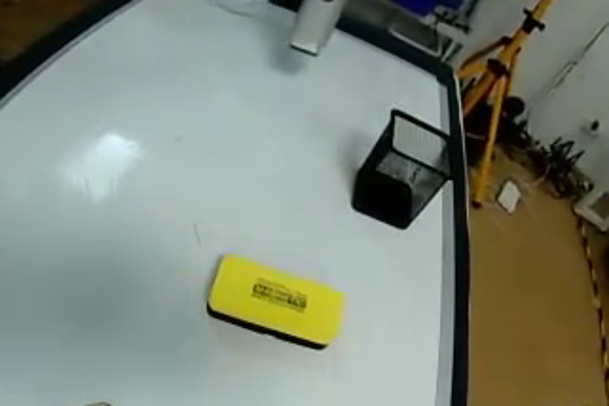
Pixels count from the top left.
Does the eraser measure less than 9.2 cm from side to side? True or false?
true
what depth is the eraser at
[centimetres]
31.9
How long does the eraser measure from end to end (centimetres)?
11.3
